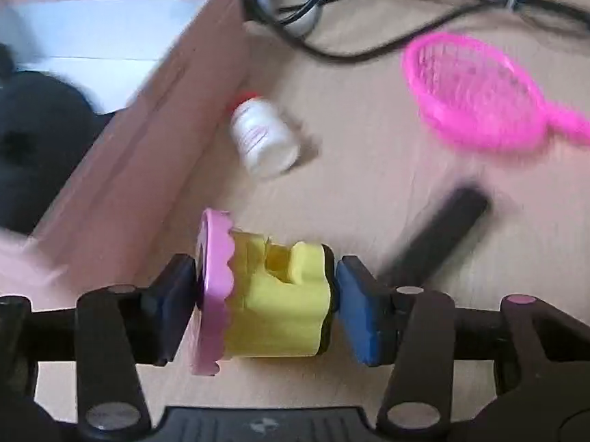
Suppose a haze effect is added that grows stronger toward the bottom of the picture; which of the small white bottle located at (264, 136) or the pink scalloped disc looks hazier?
the pink scalloped disc
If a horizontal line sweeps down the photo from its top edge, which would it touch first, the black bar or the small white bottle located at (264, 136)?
the small white bottle
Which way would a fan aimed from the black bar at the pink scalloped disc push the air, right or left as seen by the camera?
left
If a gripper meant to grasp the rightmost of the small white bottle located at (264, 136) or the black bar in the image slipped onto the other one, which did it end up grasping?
the small white bottle
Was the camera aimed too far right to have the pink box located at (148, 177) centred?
yes
